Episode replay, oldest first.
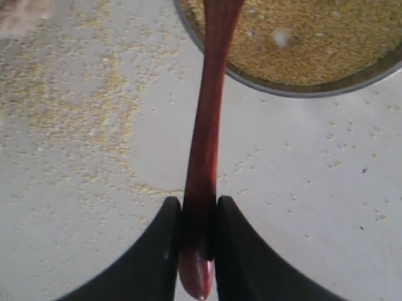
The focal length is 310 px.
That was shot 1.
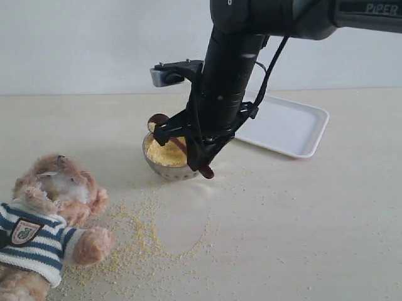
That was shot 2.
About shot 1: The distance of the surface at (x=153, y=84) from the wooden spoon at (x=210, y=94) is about 5.4 in.
